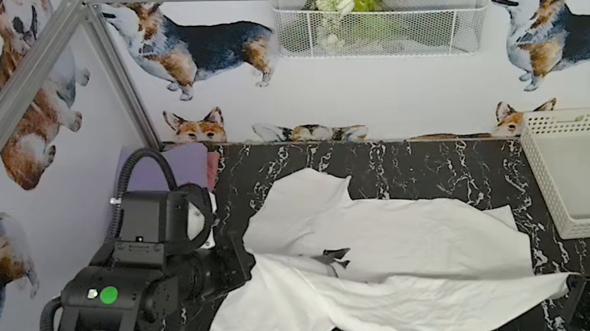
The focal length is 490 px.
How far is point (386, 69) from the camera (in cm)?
111.6
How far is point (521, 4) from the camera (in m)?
1.01
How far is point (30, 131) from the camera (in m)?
0.80
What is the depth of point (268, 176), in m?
1.18
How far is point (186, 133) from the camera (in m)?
1.26
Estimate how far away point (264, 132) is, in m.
1.26
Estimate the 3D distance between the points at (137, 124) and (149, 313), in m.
0.86
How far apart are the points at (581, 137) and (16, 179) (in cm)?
119.5
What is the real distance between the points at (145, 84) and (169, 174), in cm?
64.1
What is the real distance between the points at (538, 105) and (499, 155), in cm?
15.7
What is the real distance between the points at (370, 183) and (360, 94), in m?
0.22
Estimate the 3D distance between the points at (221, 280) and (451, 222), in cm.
63.5
